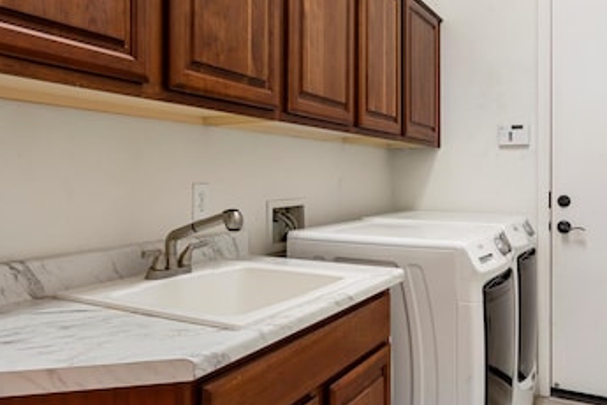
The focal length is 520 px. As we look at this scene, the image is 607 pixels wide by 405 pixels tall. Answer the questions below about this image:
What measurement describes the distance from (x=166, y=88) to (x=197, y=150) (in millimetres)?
547

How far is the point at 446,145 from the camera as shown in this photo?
3.00m

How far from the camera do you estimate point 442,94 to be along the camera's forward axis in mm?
3015

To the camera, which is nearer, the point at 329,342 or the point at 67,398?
the point at 67,398

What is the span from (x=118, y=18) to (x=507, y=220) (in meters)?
1.93

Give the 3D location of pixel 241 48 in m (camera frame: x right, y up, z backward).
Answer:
(-0.16, 0.40, -1.36)

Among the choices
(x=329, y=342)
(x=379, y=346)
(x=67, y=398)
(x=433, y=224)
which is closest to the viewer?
(x=67, y=398)

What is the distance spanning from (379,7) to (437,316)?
1.25 m

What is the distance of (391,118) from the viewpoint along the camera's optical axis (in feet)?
7.48

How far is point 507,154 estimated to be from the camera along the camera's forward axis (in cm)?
282

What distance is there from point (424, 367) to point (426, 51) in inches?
66.4

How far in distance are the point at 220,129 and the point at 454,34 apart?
5.86 ft

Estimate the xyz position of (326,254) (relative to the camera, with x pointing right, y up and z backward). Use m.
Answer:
(0.08, -0.18, -1.85)

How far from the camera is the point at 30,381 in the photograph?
735 mm

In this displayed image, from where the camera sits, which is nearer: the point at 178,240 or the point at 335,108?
the point at 178,240

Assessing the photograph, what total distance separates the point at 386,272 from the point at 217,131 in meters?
0.74

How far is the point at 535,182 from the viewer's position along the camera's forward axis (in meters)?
2.74

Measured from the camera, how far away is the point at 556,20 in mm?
2688

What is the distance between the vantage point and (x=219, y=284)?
1539mm

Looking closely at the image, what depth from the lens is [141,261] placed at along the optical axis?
1.44m

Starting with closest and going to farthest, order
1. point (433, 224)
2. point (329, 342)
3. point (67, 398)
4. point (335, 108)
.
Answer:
1. point (67, 398)
2. point (329, 342)
3. point (335, 108)
4. point (433, 224)

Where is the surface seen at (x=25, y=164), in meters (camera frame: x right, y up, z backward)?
(-0.64, 0.09, -1.19)

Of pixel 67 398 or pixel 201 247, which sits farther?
pixel 201 247
